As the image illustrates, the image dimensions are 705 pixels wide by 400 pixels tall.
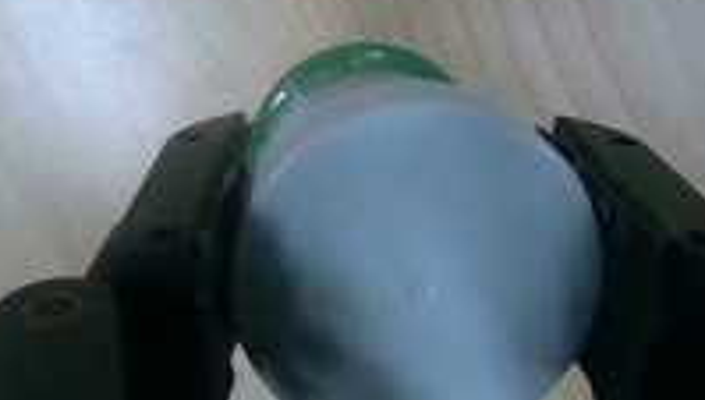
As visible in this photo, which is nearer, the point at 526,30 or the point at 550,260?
the point at 550,260

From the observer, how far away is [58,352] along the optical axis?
0.065 m

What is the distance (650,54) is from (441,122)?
0.485 feet

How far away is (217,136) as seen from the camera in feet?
0.353

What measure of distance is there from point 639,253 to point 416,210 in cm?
2.4

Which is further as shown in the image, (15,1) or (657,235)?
(15,1)

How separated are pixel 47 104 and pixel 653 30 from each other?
160 millimetres

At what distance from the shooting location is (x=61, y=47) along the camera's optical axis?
0.191m

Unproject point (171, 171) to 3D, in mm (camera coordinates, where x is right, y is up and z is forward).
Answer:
(-22, 3, 92)

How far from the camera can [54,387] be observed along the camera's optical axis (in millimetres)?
61

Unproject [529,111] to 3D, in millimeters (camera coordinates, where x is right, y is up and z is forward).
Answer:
(47, 24, 208)

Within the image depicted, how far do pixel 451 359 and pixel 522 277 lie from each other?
1.1 centimetres

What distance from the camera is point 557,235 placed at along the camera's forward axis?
8.2 cm

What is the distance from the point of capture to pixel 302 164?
3.07 inches

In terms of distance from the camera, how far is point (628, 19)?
20.1 cm

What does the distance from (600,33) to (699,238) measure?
136 mm

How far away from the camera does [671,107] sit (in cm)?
21.1

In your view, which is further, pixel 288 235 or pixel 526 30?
pixel 526 30

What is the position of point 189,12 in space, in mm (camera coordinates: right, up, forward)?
(-41, 48, 190)

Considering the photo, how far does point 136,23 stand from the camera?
190 mm

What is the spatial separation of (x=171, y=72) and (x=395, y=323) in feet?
0.439
